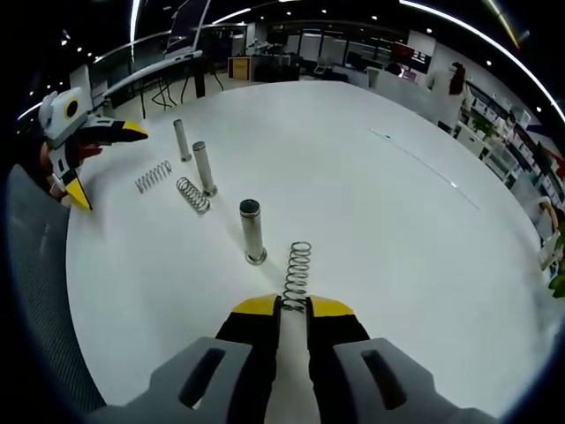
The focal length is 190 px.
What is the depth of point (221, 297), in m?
0.120
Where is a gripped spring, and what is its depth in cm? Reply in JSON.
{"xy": [298, 269], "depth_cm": 14.0}
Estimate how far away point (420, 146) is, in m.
0.349
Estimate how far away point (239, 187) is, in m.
0.192
